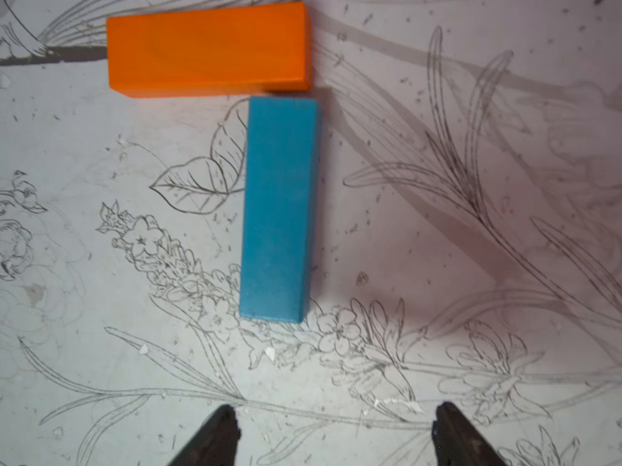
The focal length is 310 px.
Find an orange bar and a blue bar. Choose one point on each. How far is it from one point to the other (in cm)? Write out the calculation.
Orange bar: at (231, 50), depth ≈ 12.9 cm
Blue bar: at (283, 141), depth ≈ 12.9 cm
Difference across the image ≈ 4.2 cm
Depth difference = 12.9 - 12.9 = 0.0 cm
Straight-line distance = √(difference across the image² + depth difference²) = √(4.2² + 0.0²) = 4.2 cm
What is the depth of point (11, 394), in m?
0.177
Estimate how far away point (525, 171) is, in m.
0.132
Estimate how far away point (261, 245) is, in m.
0.134
